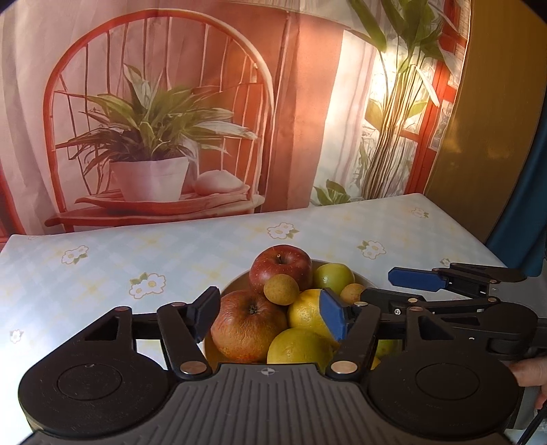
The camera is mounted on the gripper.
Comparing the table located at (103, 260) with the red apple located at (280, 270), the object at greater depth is the table.
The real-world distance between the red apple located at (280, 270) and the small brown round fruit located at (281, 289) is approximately 1.1 in.
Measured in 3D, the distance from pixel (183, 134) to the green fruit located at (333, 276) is 12.3 in.
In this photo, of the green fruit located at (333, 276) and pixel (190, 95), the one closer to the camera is the green fruit located at (333, 276).
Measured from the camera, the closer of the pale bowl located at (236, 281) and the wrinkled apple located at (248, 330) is the wrinkled apple.
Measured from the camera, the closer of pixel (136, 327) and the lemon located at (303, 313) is pixel (136, 327).
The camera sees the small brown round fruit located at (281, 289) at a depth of 7.8 in.
